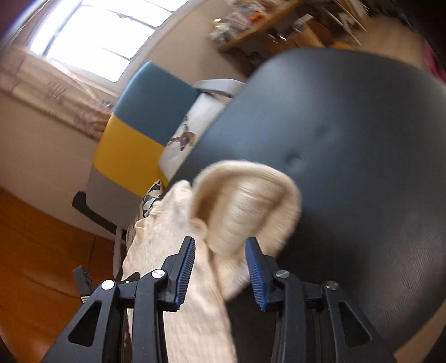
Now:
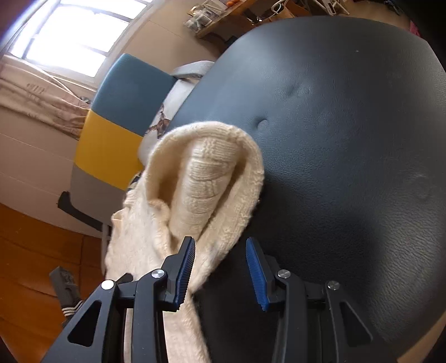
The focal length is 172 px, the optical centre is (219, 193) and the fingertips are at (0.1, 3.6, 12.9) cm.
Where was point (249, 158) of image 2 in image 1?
[289, 197]
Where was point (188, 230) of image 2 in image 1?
[226, 247]
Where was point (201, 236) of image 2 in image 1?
[238, 252]
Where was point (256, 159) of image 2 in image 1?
[295, 199]
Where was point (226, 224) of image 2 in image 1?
[264, 247]
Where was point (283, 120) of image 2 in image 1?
[312, 159]
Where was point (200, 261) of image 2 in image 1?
[236, 274]
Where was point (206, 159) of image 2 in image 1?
[255, 195]
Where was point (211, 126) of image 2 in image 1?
[262, 169]
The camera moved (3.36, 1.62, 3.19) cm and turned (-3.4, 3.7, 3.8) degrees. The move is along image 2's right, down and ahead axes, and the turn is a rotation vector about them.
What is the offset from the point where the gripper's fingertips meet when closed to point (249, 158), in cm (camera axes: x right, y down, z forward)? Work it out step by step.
Same point in image 1: (289, 197)
Lens distortion: too large to triangulate
Estimated depth ≈ 12.8 cm
Right of the camera = (x - centre x) * depth / focal length = (249 - 219) * 12.8 / 172 = 2.2 cm
Down from the camera = (y - centre y) * depth / focal length = (158 - 193) * 12.8 / 172 = -2.6 cm
Offset = (right, down, depth) - fingertips = (2.2, -2.6, 12.8) - (0.1, 3.6, 12.9) = (2.1, -6.2, -0.1) cm
Between the fingers? no
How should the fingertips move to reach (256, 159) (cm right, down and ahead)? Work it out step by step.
Same point in image 1: (295, 199)
Lens distortion: too large to triangulate
Estimated depth ≈ 12.6 cm
Right of the camera = (x - centre x) * depth / focal length = (256 - 219) * 12.6 / 172 = 2.7 cm
Down from the camera = (y - centre y) * depth / focal length = (159 - 193) * 12.6 / 172 = -2.5 cm
Offset = (right, down, depth) - fingertips = (2.7, -2.5, 12.6) - (0.1, 3.6, 12.9) = (2.6, -6.1, -0.3) cm
Between the fingers? no
